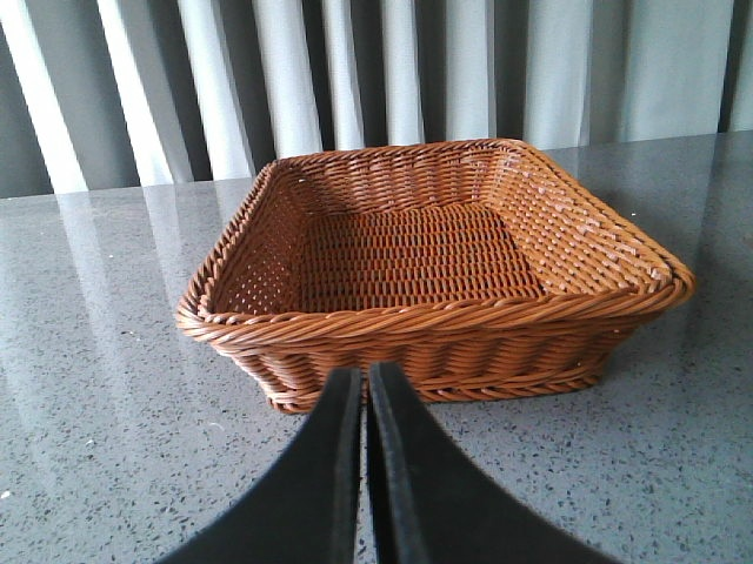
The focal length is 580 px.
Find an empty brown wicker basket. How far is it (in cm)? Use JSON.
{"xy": [435, 310], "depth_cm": 25.8}
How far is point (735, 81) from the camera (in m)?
0.772
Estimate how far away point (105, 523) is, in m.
0.250
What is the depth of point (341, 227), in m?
0.534
